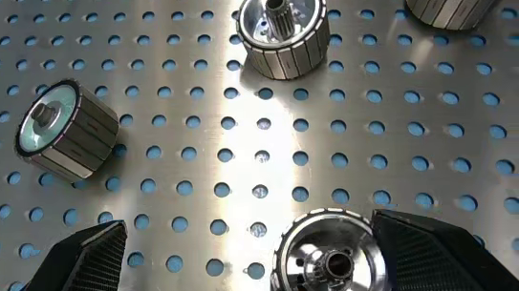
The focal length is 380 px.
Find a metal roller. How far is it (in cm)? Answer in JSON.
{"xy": [67, 131], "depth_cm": 13.8}
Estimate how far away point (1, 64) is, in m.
0.188
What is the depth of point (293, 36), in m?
0.148
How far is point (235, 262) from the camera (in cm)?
13.6
